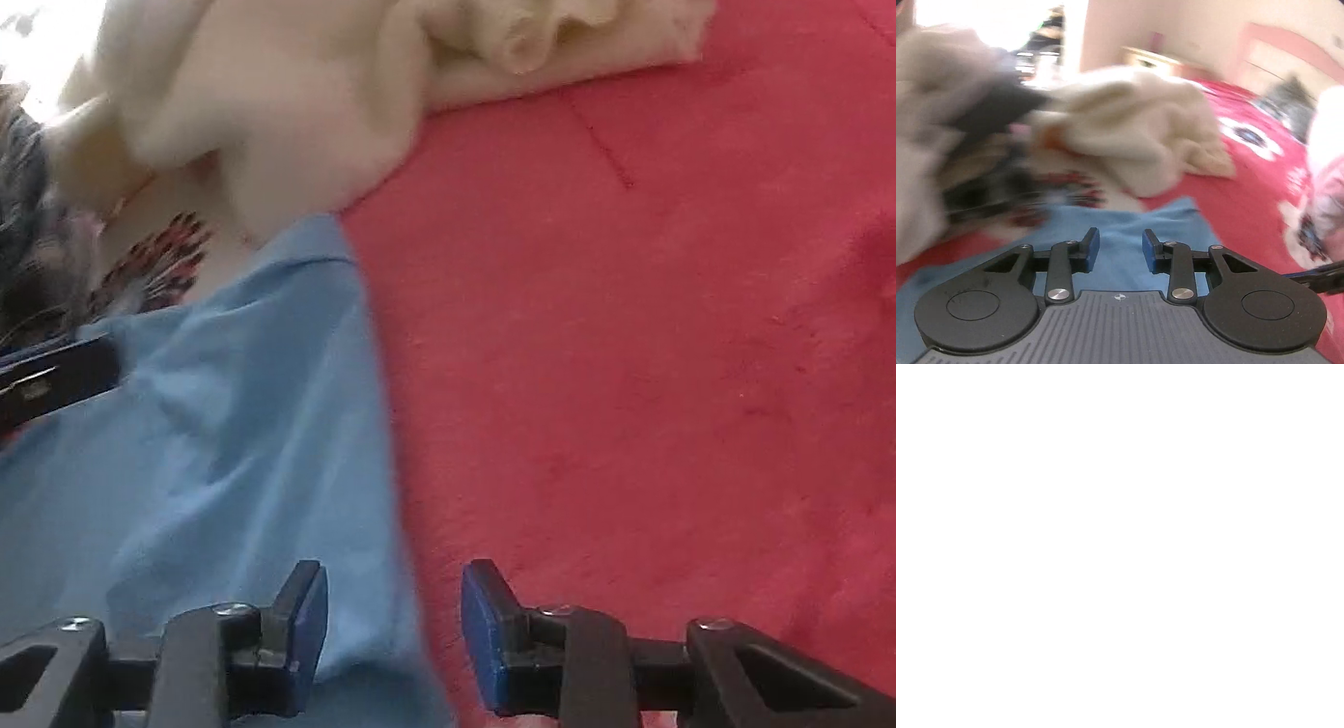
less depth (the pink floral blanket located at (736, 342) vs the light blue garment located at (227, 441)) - the pink floral blanket
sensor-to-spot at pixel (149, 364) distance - 0.30 meters
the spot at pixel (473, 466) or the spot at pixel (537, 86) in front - the spot at pixel (473, 466)
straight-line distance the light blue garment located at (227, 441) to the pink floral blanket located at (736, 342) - 0.17 meters
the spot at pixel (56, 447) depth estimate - 0.31 meters
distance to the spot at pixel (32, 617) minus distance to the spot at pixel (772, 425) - 0.08 meters
